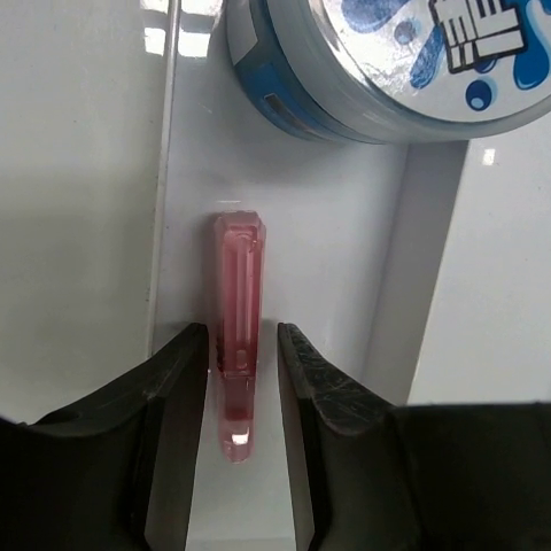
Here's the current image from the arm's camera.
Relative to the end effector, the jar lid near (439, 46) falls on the right.
